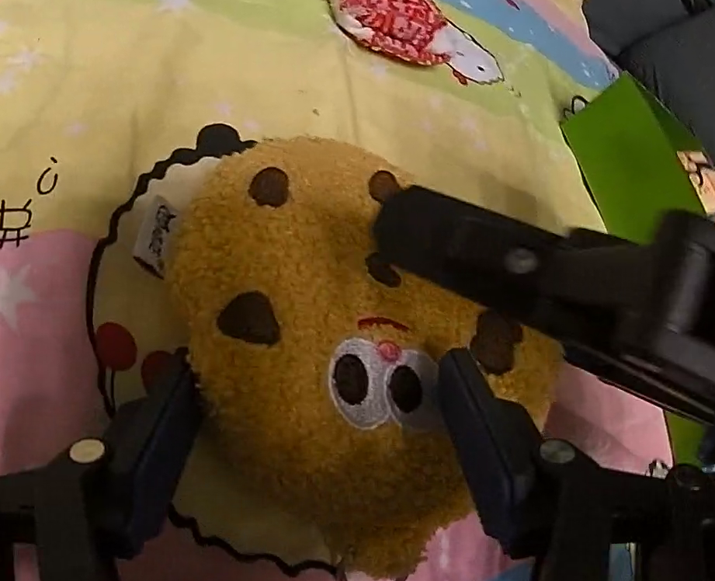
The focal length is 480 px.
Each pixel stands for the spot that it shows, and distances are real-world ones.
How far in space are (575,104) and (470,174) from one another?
8.91 inches

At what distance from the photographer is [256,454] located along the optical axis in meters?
0.104

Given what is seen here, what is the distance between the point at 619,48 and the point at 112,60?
94.3 cm

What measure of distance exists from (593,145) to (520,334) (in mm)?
237

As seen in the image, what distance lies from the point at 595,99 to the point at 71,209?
1.103 feet

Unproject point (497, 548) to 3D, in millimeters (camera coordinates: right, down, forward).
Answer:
(51, 94, 149)

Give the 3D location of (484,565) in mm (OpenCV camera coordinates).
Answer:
(45, 97, 143)

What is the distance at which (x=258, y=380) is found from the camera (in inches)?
4.19

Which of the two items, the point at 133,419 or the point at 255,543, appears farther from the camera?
the point at 255,543

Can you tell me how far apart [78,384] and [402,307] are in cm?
9.0

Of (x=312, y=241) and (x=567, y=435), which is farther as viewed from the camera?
(x=567, y=435)

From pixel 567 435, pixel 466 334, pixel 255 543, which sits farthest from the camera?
pixel 567 435

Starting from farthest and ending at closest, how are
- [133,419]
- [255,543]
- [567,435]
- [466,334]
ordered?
[567,435] → [466,334] → [255,543] → [133,419]

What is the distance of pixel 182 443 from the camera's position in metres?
0.095

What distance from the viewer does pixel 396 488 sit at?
11.0cm

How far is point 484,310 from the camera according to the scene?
139mm

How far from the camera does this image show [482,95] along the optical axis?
280 mm

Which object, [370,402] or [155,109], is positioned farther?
[155,109]

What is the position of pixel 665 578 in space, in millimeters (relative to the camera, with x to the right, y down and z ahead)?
(50, 48, 54)

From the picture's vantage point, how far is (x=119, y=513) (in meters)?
0.066

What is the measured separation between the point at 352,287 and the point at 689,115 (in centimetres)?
84.5

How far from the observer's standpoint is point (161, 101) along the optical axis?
0.153 meters

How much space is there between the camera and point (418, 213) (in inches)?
4.11
